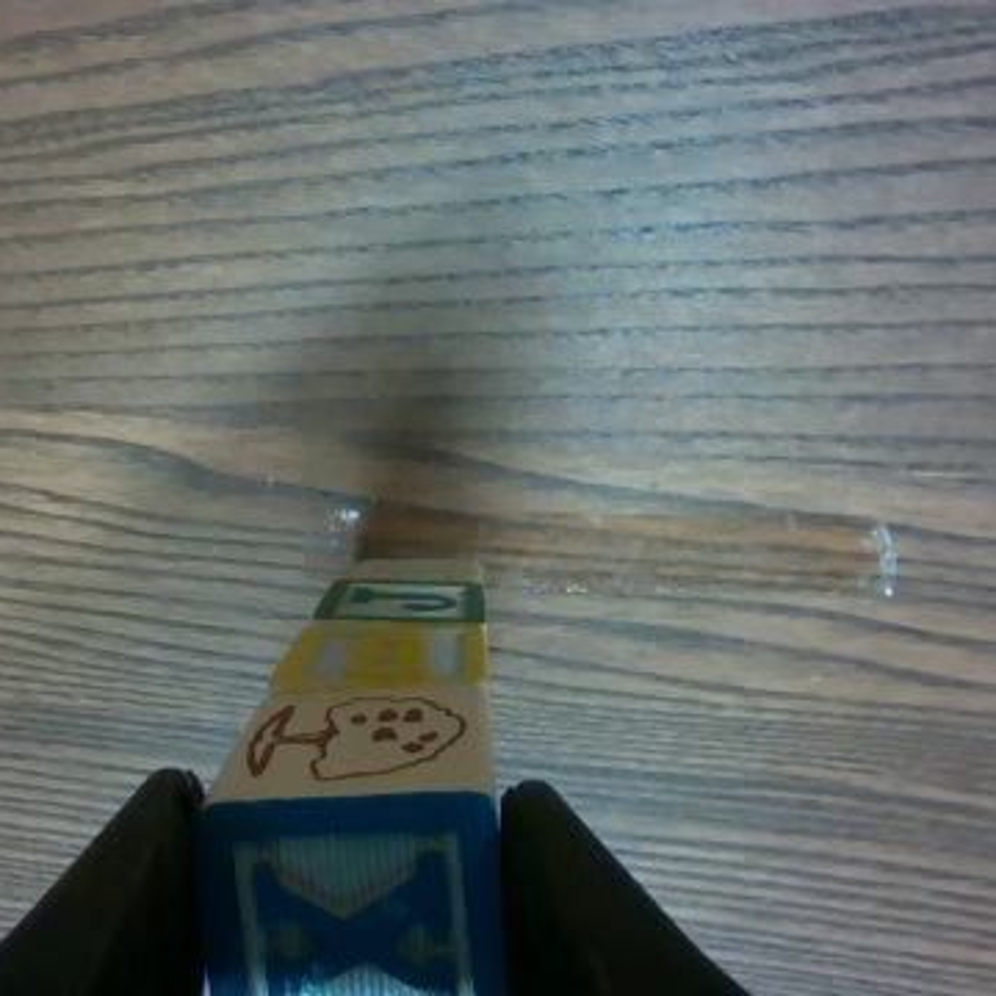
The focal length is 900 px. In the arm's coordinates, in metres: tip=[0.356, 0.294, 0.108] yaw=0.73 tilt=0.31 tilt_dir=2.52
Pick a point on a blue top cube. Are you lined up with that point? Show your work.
Blue top cube: at (349, 922)
Where the gripper would land: (379, 823)
Error right in the image ≈ -0.001 m
Error up in the image ≈ 0.000 m
Image right, in the arm's axes = (cos(yaw), sin(yaw)) = (cos(0.73), sin(0.73)) = (0.745, 0.667)
Image up, in the arm's axes = (-sin(yaw), cos(yaw)) = (-0.667, 0.745)
Move = error right × image right + error up × image up = -0.001 × (0.745, 0.667) + 0.000 × (-0.667, 0.745) = (-0.001, -0.001) m
Goal = tip + move = (0.356, 0.294) + (-0.001, -0.001) = (0.355, 0.293) m
Length of the move = √((-0.001)² + (-0.001)²) = 0.001 m
Lined up (within 0.02 m)? 0.001 < 0.02, so yes
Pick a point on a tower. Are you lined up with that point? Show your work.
Tower: at (369, 731)
Where the gripper would land: (379, 823)
Error right in the image ≈ -0.001 m
Error up in the image ≈ 0.009 m
Image right, in the arm's axes = (cos(yaw), sin(yaw)) = (cos(0.73), sin(0.73)) = (0.745, 0.667)
Image up, in the arm's axes = (-sin(yaw), cos(yaw)) = (-0.667, 0.745)
Move = error right × image right + error up × image up = -0.001 × (0.745, 0.667) + 0.009 × (-0.667, 0.745) = (-0.007, 0.006) m
Goal = tip + move = (0.356, 0.294) + (-0.007, 0.006) = (0.349, 0.300) m
Length of the move = √((-0.007)² + 0.006²) = 0.009 m
Lined up (within 0.02 m)? 0.009 < 0.02, so yes
